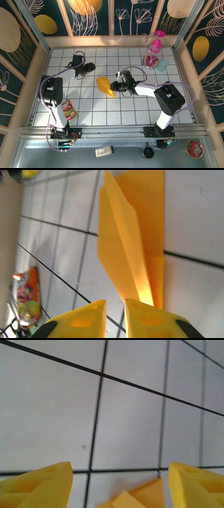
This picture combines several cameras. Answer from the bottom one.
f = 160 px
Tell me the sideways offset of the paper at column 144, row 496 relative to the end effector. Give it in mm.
right by 32 millimeters

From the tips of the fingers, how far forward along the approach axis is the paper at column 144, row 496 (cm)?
6.1 centimeters

